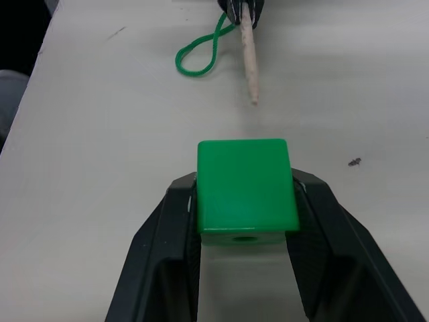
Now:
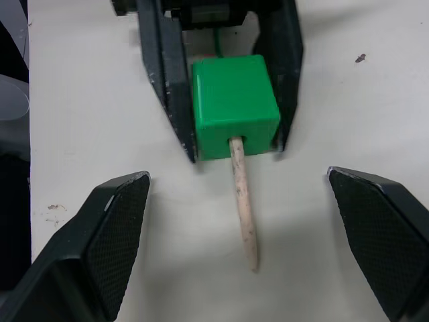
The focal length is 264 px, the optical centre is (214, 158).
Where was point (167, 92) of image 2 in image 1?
moved
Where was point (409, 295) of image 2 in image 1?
on the gripper
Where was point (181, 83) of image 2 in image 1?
moved
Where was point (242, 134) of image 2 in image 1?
moved
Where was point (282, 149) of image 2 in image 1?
moved
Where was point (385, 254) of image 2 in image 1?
on the gripper
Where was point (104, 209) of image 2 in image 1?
on the gripper
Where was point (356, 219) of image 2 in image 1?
on the gripper
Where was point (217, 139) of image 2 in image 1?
moved
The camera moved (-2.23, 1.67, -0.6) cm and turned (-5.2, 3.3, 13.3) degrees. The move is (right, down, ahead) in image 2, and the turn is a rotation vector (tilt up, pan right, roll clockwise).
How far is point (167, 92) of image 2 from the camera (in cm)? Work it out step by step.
Match in image 1: it moved, so can't triangulate
Estimated depth ≈ 9.5 cm
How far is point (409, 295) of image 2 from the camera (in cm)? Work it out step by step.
Match in image 1: it moves with the camera, so can't triangulate
Estimated depth ≈ 6.2 cm
